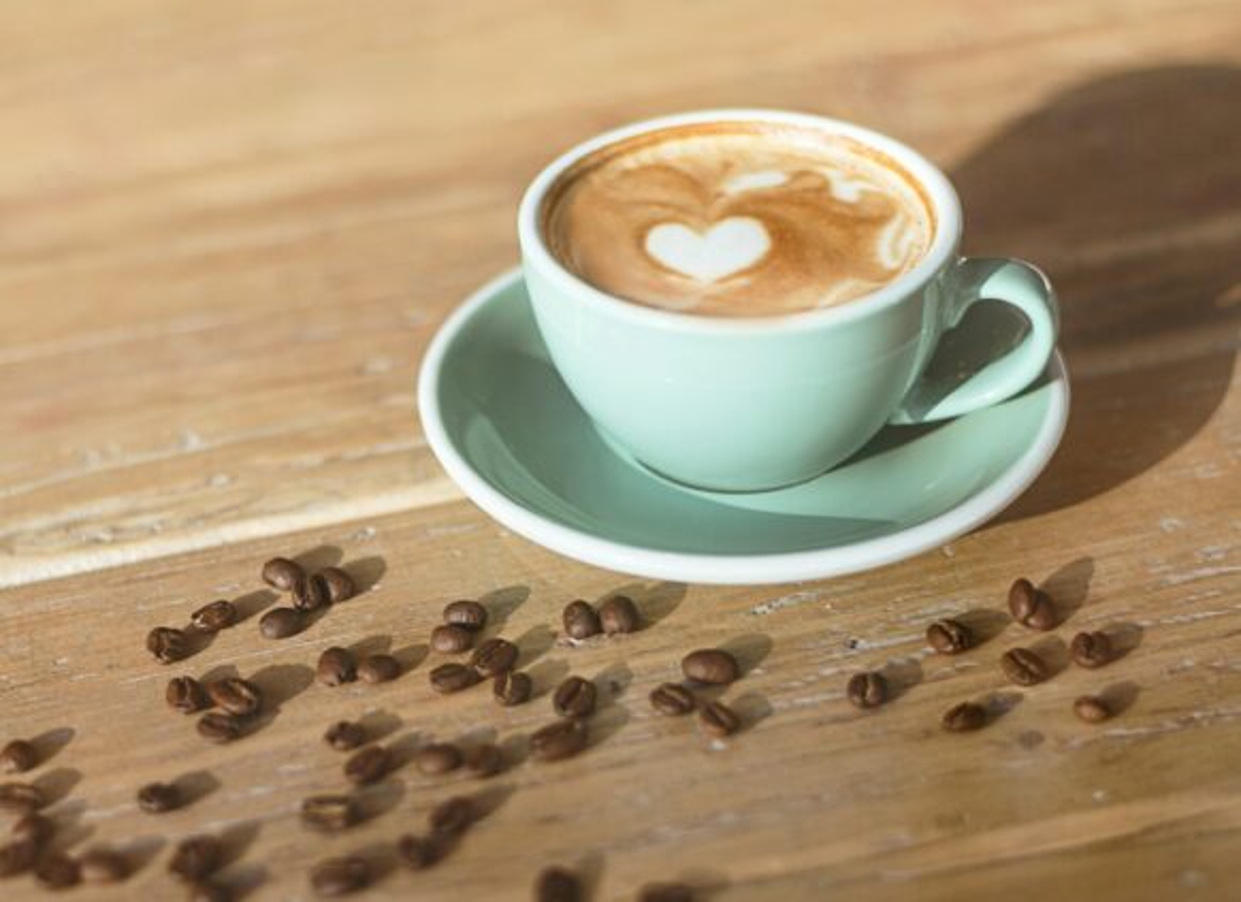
How far does the camera sit from the ceramic cup at (787,357) in meters? Roughly is fine. Just the number.
0.48

What is the distance between the camera and the mint green saucer in meters? Roughly is fine. Just the number.
0.52

Find the depth of the saucer rim at (719,561). I need it in meters. Roughly is fine. Just the number.
0.47

need distance the saucer rim at (719,561) to the mint green saucer at (700,527)
I need it in meters. Roughly is fine. Just the number.
0.04

Can you estimate how far the cup rim at (745,325) is from the ceramic cup at (787,357) in meters? Roughly is fine. Just the number.
0.01

How far off is the cup rim at (745,325) from whoever took this picture in meters? Roughly is fine. Just the number.
0.48

The coffee cup handle is how far from the camera in meters? Roughly is fine. Just the number.
0.52

